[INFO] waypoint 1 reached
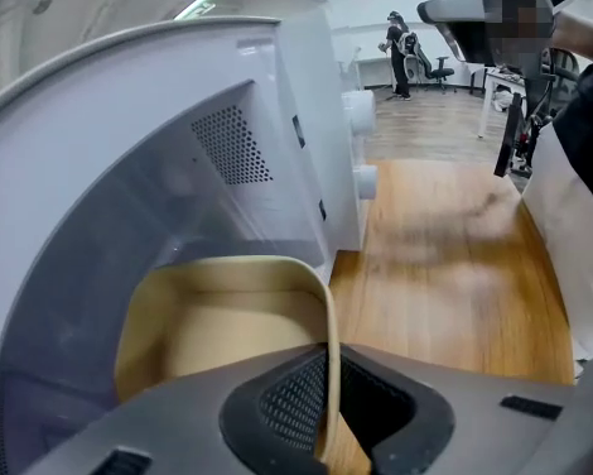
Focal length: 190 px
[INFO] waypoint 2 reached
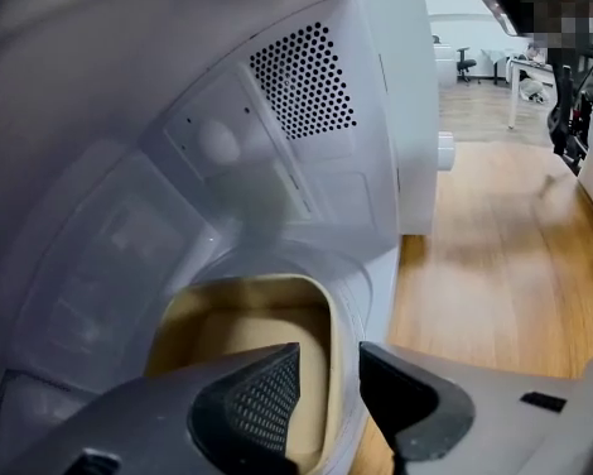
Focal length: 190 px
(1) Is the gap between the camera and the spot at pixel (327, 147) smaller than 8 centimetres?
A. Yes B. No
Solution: B
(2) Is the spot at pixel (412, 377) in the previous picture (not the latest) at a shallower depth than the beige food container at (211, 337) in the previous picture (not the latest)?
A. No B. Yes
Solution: B
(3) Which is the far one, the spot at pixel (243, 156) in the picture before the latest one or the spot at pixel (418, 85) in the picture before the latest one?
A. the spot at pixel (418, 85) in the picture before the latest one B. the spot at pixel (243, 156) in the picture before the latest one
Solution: A
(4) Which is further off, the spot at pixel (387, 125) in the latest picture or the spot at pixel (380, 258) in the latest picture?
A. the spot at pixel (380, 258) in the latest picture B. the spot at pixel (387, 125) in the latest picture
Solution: A
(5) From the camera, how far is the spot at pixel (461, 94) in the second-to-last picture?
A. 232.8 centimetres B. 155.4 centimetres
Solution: A
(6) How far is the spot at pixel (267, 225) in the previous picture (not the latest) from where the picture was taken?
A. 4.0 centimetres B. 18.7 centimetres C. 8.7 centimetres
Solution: B
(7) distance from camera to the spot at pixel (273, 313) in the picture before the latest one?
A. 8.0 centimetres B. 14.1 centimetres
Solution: B
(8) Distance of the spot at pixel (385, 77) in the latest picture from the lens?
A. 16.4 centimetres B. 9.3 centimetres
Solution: B
